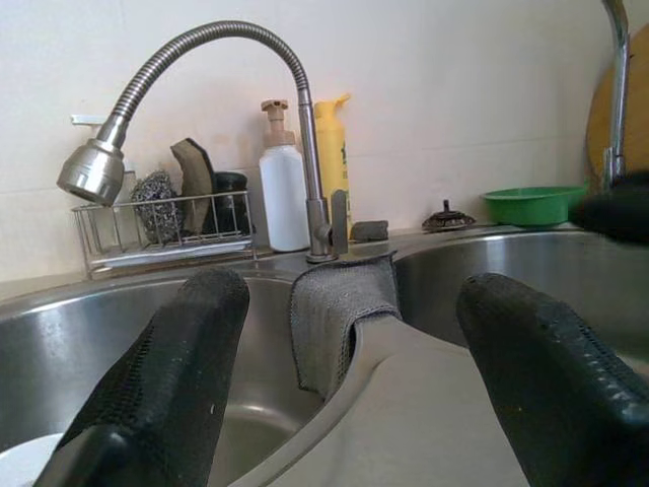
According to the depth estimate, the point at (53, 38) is 0.504 m from the camera.
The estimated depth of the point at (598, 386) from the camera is 0.060 m.
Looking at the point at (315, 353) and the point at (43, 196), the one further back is the point at (43, 196).
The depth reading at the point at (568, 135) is 0.683 m.
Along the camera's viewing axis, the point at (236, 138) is 0.568 m out.
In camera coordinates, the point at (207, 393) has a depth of 0.073 m.
